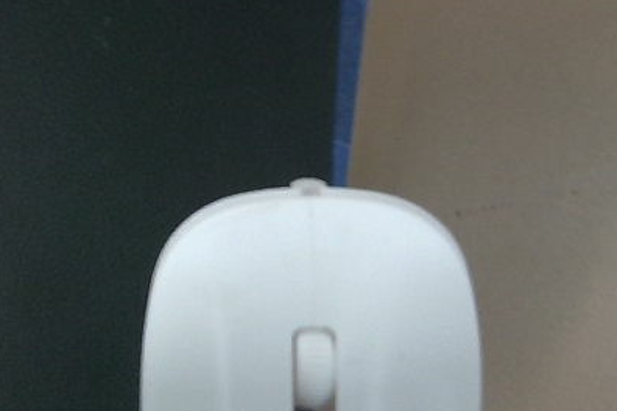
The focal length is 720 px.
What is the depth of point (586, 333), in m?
0.23
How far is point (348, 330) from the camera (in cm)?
12.8
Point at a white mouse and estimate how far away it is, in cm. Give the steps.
Pixel: (312, 355)
Edge pixels: (142, 374), (479, 374)
Size in the image = 479 - 142 = 337 px
Actual size ~ 6.1 cm
Distance = focal length * actual size / size in the image = 720 * 6.1 / 337 = 13.0 cm
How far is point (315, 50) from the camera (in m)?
0.20
